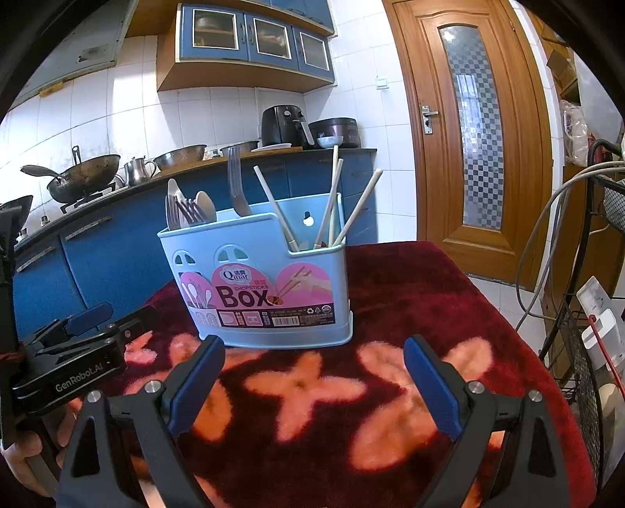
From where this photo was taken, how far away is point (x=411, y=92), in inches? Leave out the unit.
41.5
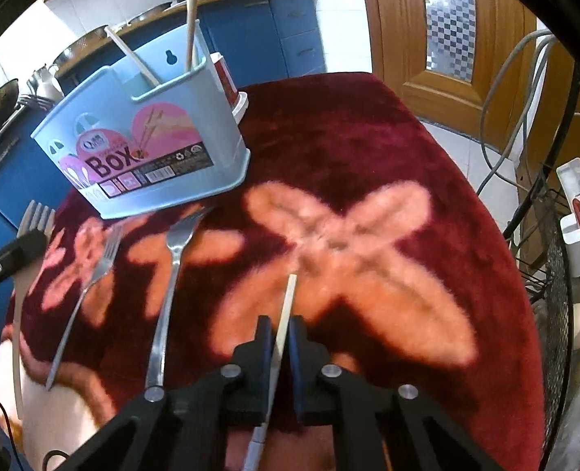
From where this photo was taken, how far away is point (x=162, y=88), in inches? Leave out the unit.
5.1
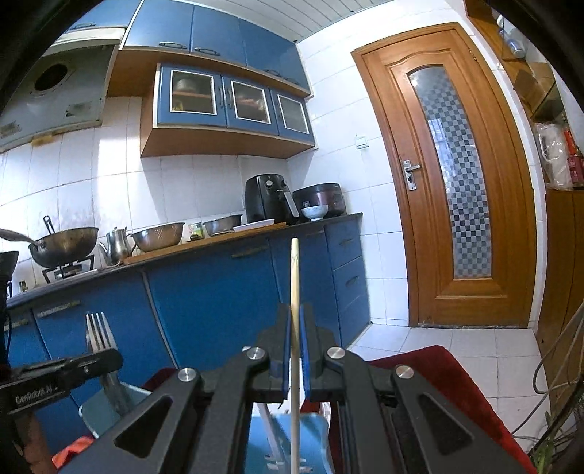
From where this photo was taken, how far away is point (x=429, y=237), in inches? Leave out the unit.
44.9
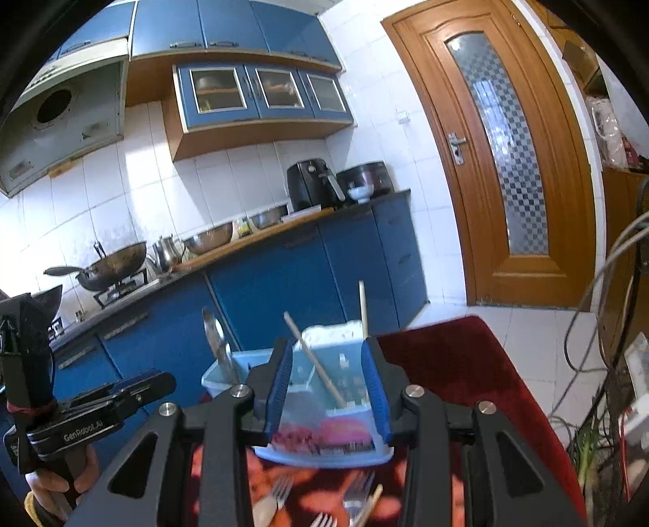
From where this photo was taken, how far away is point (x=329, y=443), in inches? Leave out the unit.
8.8
